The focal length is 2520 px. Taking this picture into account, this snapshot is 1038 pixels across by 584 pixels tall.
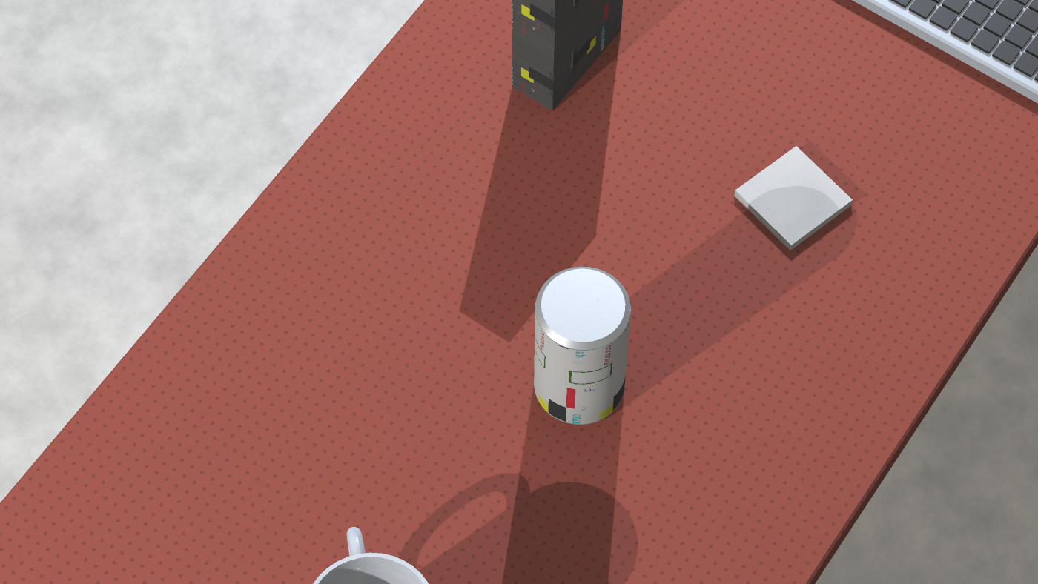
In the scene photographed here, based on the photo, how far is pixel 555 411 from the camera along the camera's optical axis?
1815 millimetres

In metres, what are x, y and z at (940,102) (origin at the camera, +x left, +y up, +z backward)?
(-0.329, 0.148, -1.965)

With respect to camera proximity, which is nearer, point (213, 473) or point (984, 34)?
point (213, 473)

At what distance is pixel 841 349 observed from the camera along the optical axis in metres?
1.86

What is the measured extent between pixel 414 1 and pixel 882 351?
3.637ft

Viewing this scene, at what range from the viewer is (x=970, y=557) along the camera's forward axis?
2.49 metres

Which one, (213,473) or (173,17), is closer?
(213,473)

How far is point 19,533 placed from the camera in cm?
178.3

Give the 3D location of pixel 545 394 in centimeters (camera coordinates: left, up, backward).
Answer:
(-1.9, -7.4, -180.6)

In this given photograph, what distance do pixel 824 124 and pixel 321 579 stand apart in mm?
571

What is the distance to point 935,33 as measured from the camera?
198.1cm

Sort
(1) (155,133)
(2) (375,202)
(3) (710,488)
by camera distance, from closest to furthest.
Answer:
1. (3) (710,488)
2. (2) (375,202)
3. (1) (155,133)

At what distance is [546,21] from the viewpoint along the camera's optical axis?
1865 millimetres

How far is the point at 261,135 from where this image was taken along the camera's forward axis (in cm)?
273.8

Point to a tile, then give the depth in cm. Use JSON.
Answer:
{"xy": [793, 198], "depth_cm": 191.2}

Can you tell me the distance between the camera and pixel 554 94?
6.377ft

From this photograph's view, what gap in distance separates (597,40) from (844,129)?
8.01 inches

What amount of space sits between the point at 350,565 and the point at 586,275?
0.26 metres
